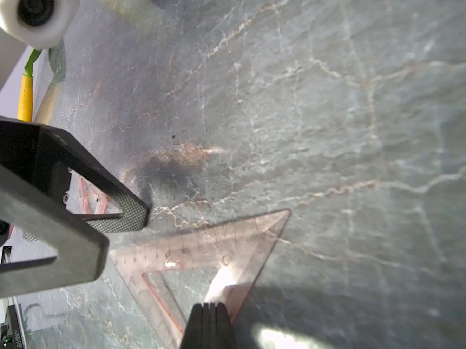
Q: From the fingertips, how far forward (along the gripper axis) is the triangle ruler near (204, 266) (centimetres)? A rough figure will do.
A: ~2 cm
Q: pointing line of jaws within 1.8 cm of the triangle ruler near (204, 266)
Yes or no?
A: Yes
